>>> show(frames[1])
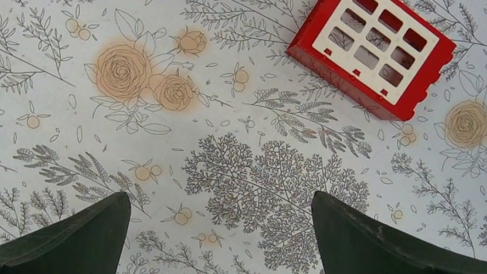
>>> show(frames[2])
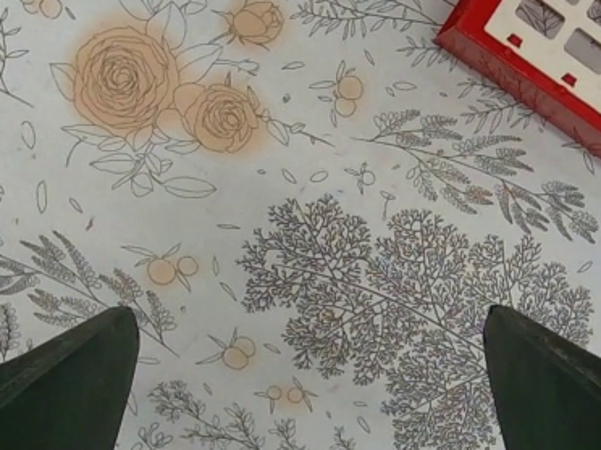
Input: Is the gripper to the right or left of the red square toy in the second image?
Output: left
